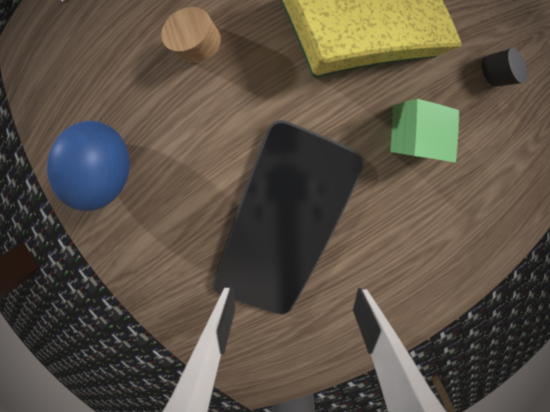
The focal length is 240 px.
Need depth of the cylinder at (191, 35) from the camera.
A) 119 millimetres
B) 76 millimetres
A
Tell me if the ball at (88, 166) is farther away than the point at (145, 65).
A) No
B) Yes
A
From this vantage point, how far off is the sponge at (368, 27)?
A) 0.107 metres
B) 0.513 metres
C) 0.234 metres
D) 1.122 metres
A
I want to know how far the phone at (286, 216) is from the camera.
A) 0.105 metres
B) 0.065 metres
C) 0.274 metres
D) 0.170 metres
D
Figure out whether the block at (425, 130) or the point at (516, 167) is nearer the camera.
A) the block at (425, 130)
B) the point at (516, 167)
A
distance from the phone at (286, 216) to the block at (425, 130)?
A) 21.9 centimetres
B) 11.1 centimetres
B
